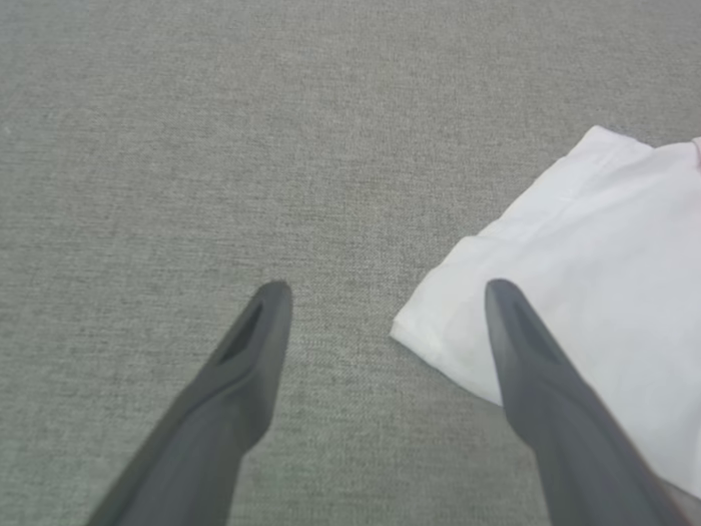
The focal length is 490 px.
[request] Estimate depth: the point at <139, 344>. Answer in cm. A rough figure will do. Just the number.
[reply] 16
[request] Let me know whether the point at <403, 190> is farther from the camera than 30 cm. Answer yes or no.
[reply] No
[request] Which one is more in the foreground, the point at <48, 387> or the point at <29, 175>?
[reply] point at <48, 387>
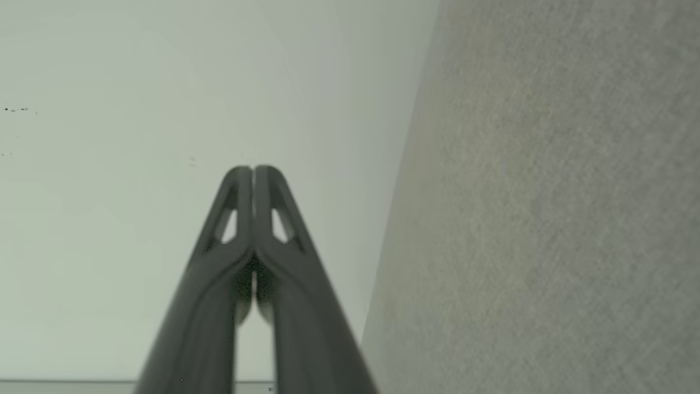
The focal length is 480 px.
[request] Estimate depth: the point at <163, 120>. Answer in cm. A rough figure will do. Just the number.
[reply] 61
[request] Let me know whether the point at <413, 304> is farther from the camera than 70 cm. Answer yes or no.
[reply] No
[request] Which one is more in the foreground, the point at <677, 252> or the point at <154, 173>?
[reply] point at <677, 252>
